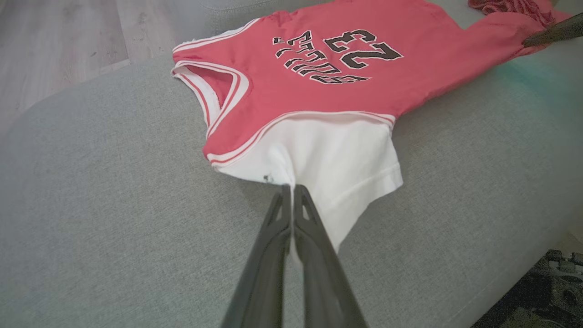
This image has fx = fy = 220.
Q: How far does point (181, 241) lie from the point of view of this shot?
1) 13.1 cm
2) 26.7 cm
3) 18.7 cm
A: 3)
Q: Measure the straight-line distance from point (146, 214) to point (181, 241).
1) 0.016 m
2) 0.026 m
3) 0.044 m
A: 3)
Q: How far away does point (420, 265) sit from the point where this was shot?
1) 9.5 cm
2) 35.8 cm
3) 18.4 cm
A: 3)
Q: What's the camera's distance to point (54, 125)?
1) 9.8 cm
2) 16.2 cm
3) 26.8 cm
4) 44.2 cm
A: 3)
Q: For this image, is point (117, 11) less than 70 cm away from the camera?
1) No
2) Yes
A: 1)
